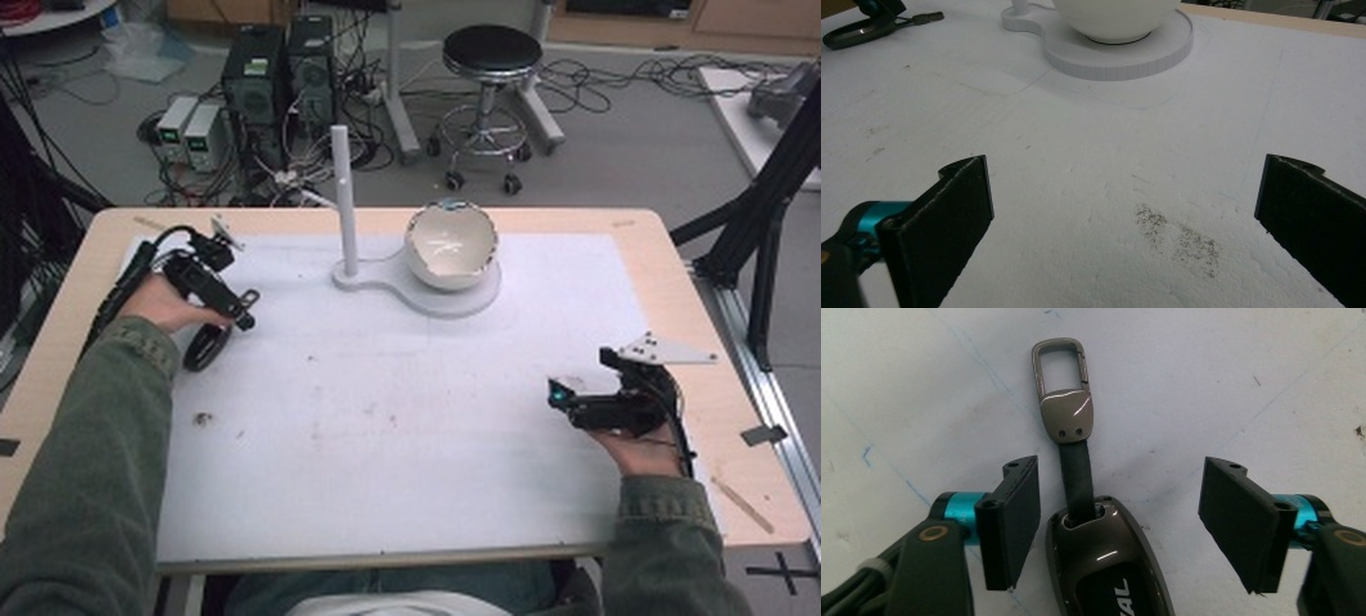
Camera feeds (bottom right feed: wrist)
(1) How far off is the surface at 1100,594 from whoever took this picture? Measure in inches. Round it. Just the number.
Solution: 4
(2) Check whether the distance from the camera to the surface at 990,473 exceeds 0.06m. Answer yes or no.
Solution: Yes.
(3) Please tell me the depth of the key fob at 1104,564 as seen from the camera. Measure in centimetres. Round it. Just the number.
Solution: 10
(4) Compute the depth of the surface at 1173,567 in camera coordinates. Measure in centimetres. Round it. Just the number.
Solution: 12
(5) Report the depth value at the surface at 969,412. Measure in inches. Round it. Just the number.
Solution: 4
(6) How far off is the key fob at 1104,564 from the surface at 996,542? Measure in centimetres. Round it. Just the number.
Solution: 4
